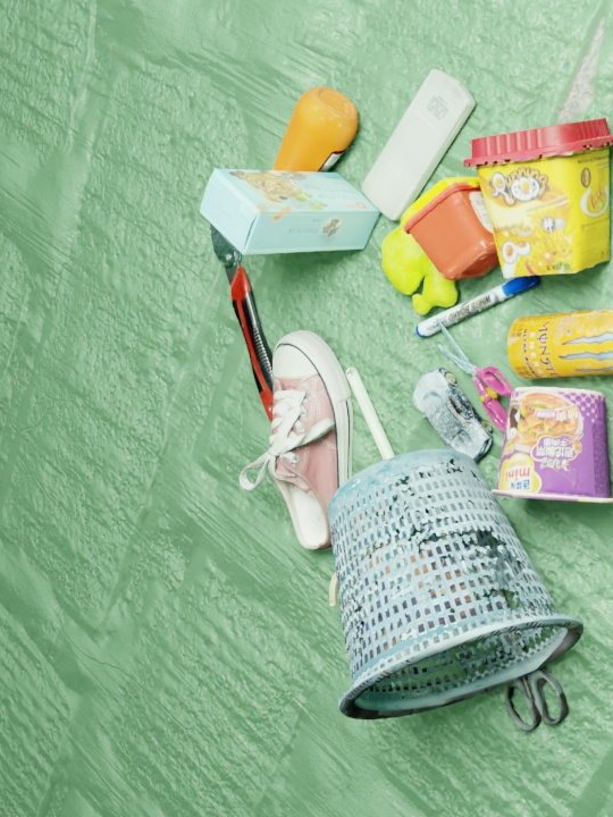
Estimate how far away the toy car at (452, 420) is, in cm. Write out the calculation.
Edge pixels: (424, 374), (479, 460)
Physical span across the view ≈ 10.2 cm
Span in the image = sqrt((479 - 424)^2 + (460 - 374)^2) = 102 px
Focal length ≈ 1040 px
Depth = focal length * physical span / span in the image = 1040 * 10.2 / 102 = 104.0 cm
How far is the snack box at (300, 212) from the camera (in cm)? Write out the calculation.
Edge pixels: (199, 209), (380, 215)
Physical span across the view ≈ 17.9 cm
Span in the image = sqrt((380 - 199)^2 + (215 - 209)^2) = 181 px
Depth = focal length * physical span / span in the image = 1040 * 17.9 / 181 = 102.9 cm
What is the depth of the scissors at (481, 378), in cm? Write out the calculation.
Edge pixels: (441, 328), (508, 422)
Physical span across the view ≈ 11.1 cm
Span in the image = sqrt((508 - 441)^2 + (422 - 328)^2) = 115 px
Depth = focal length * physical span / span in the image = 1040 * 11.1 / 115 = 100.4 cm
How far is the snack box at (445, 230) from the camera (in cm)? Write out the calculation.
Edge pixels: (431, 199), (491, 269)
Physical span across the view ≈ 8.6 cm
Span in the image = sqrt((491 - 431)^2 + (269 - 199)^2) = 92 px
Depth = focal length * physical span / span in the image = 1040 * 8.6 / 92 = 97.2 cm
